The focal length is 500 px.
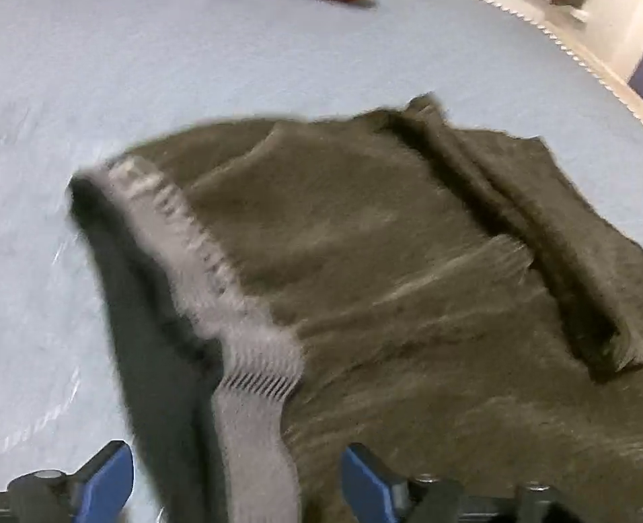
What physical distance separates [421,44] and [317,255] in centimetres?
65.2

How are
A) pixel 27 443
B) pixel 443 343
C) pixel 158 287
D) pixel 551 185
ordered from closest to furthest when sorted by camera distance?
1. pixel 27 443
2. pixel 158 287
3. pixel 443 343
4. pixel 551 185

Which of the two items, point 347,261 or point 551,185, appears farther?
point 551,185

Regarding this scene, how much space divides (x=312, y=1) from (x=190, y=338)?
2.526 feet

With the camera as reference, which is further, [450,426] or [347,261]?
[347,261]

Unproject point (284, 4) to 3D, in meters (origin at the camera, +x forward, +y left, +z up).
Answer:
(0.754, 0.045, 0.427)

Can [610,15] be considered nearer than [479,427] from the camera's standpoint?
No

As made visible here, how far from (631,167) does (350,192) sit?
772 millimetres

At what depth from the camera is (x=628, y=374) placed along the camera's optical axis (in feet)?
1.154

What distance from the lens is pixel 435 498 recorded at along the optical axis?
0.293 ft

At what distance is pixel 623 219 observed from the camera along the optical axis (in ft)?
2.131

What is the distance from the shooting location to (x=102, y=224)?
0.291 metres

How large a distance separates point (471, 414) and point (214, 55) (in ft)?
1.540

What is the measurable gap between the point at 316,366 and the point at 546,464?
15.5 cm

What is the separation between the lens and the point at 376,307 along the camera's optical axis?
30.5 cm

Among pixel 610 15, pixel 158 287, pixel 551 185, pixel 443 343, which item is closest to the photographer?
pixel 158 287

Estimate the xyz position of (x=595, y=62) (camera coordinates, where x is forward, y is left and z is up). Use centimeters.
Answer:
(141.5, -94.0, 69.0)

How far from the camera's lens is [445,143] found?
0.454 m

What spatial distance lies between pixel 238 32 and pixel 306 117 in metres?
0.216

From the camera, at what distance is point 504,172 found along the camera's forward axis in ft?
1.401

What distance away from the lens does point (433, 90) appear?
673 mm

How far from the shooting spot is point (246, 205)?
33.8cm

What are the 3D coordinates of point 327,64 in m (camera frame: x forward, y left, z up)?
(0.614, -0.015, 0.253)
